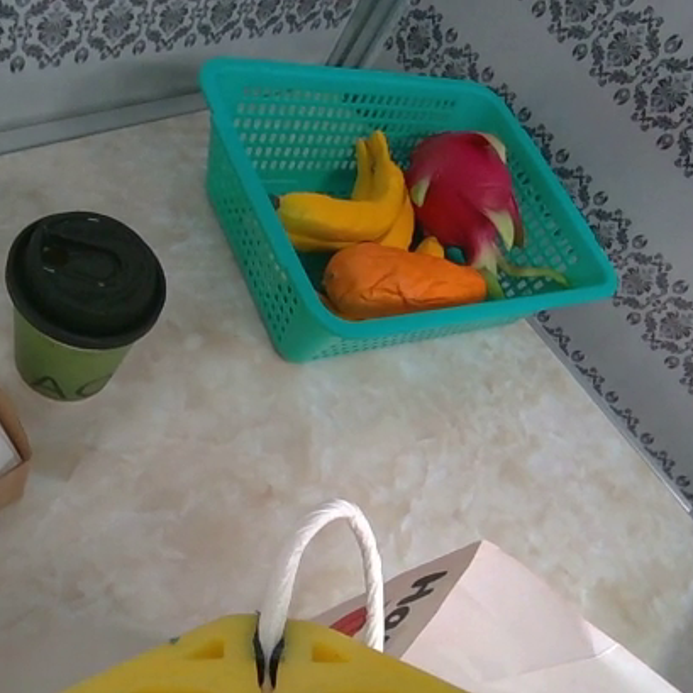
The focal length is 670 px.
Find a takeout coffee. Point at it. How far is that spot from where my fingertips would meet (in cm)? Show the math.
Where the fingertips would meet: at (269, 653), depth ≈ 9.4 cm
Takeout coffee: at (83, 310), depth ≈ 35.3 cm
Ahead = object depth − fingertip depth = 35.3 − 9.4 = 25.9 cm
Right of the fingertips ≈ -9.6 cm
Down from the fingertips ≈ -8.7 cm
Total distance = √(ahead² + right² + down²) = √(25.9² + (-9.6)² + (-8.7)²) = 29.0 cm
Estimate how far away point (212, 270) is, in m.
0.564
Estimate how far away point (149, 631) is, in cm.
41.1
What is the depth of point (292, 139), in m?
0.614
